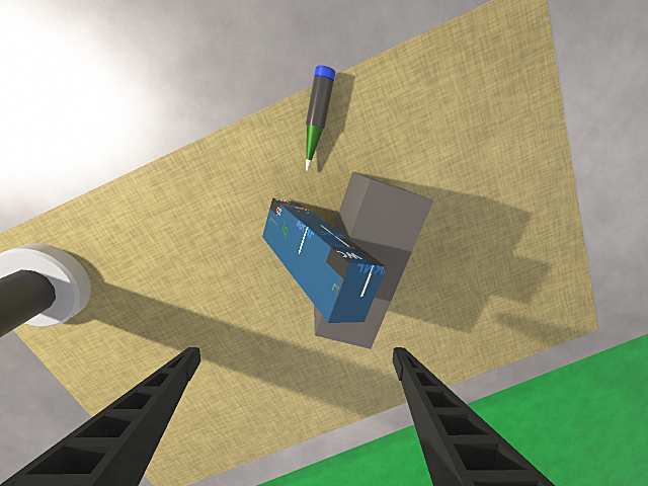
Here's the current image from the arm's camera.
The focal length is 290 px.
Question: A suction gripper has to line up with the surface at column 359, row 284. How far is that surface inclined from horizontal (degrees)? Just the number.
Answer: 25

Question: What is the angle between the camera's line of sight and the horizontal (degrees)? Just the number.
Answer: 72

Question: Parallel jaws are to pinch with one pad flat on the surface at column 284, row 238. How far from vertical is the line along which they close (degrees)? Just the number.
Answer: 65

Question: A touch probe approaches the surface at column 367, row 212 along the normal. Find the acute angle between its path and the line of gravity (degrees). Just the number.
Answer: 0

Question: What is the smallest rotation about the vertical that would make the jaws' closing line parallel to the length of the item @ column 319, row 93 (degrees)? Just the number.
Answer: 79

